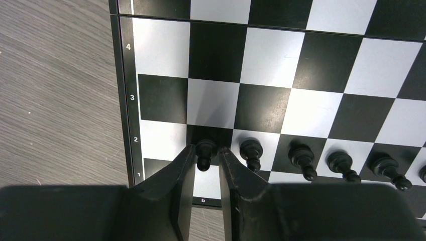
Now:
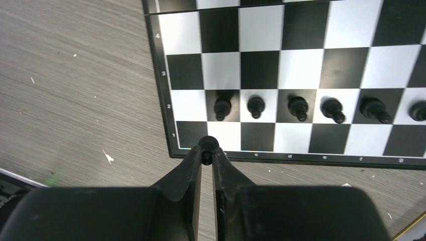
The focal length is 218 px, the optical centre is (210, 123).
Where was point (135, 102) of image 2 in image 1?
[88, 126]
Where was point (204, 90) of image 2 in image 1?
[185, 125]
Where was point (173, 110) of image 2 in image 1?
[141, 144]
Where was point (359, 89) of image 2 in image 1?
[373, 143]
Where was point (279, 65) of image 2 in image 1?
[285, 105]
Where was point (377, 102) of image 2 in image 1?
[391, 159]
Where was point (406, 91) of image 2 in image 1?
[421, 151]
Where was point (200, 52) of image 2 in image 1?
[186, 76]
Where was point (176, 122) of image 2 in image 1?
[144, 160]
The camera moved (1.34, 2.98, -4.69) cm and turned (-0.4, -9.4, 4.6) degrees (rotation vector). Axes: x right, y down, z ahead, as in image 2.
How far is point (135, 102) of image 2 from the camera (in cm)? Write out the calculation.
In image 1: (88, 126)
Lens distortion: small
Without the rotation = (88, 126) rotated by (0.4, 9.4, -4.6) degrees = (132, 132)
Disparity in y = 132 − 102 = 30 px
Pixels from centre = 132 − 123 = 9 px
Depth = (focal length × move down − pixels from centre × move ahead) / disparity = (218 × 2.98 − 9 × (-4.69)) / 30 = (649.64 − (-42.21)) / 30 = 691.85 / 30 = 23.1 cm
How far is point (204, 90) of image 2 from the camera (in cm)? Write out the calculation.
In image 1: (185, 125)
Lens distortion: small
Without the rotation = (185, 125) rotated by (0.4, 9.4, -4.6) degrees = (221, 124)
Disparity in y = 124 − 90 = 34 px
Pixels from centre = 124 − 123 = 1 px
Depth = (focal length × move down − pixels from centre × move ahead) / disparity = (218 × 2.98 − 1 × (-4.69)) / 34 = (649.64 − (-4.69)) / 34 = 654.33 / 34 = 19.2 cm
